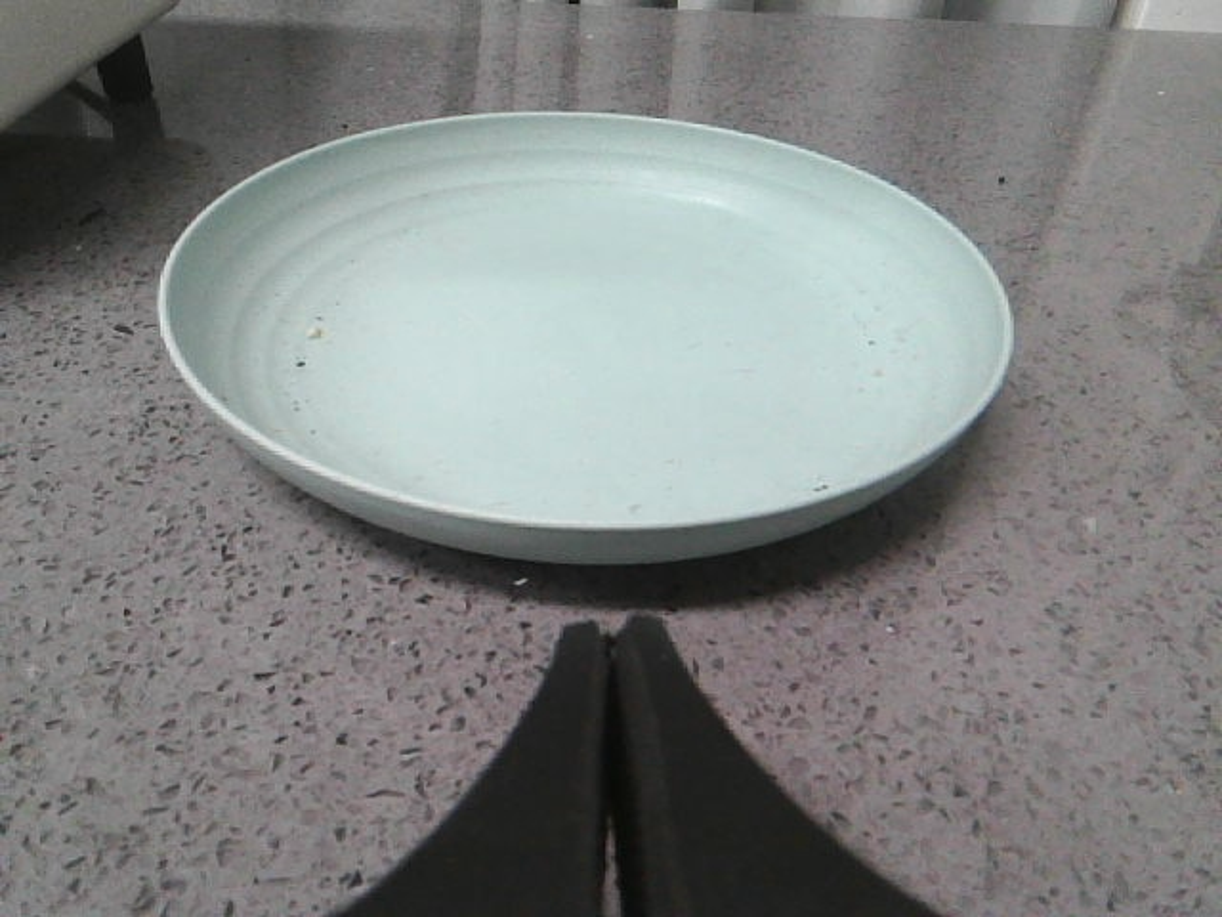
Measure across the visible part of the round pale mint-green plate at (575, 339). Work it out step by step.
Real span: about 18.2 cm
Edges: (161, 322), (1008, 354)
Span in the image = sqrt((1008 - 161)^2 + (354 - 322)^2) = 848 px
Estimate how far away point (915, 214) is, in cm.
26.5
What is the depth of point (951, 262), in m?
0.25
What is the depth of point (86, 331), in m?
0.25
